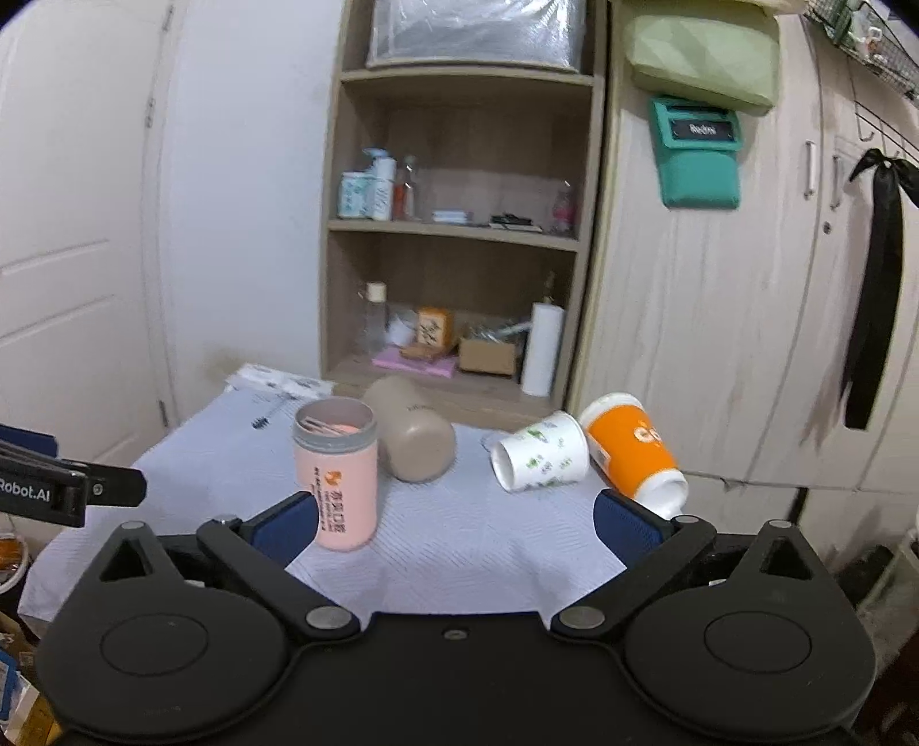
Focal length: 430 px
the pink cup seen at (336, 467), width
(in m) Round it. Just the number.

0.06

Could you estimate how far the orange cup seen at (626, 446) is from the camera (m)? Round it. Just the number.

0.41

